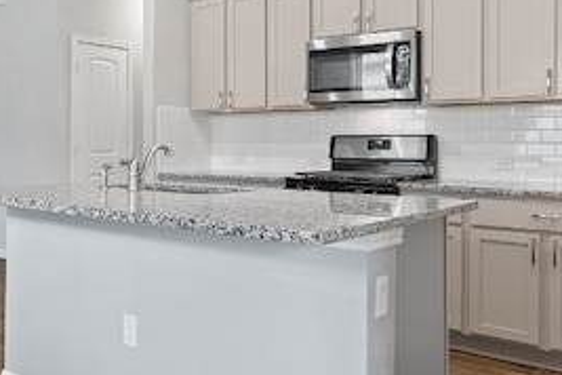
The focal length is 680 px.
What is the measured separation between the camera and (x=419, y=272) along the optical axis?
231 cm

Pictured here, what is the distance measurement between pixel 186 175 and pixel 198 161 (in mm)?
349

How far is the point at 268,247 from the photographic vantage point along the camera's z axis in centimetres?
201

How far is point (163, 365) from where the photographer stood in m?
2.32

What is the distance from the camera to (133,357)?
241cm

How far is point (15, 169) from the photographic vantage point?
6020mm

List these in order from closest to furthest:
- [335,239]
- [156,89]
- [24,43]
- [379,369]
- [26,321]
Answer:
1. [335,239]
2. [379,369]
3. [26,321]
4. [156,89]
5. [24,43]

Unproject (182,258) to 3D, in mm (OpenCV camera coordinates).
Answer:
(-332, 232, 2227)

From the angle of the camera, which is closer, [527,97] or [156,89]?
[527,97]

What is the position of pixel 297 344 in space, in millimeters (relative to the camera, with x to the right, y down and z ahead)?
(43, 449, 1965)

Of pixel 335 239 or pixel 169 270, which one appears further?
pixel 169 270

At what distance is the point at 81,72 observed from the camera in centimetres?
575

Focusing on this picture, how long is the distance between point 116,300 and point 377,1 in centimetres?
264

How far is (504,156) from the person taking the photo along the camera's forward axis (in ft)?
13.4

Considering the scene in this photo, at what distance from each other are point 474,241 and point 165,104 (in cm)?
248

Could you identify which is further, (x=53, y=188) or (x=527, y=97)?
(x=527, y=97)

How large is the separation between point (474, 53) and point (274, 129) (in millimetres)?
1684

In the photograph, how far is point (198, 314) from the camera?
219 centimetres

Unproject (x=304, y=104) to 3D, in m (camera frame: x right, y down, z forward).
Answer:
(0.14, -0.56, 4.58)

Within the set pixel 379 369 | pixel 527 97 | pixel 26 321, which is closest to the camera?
pixel 379 369

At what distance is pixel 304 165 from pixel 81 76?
2.22 metres

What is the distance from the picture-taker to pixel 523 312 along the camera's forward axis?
3.49 meters

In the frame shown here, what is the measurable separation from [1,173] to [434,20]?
14.0 feet
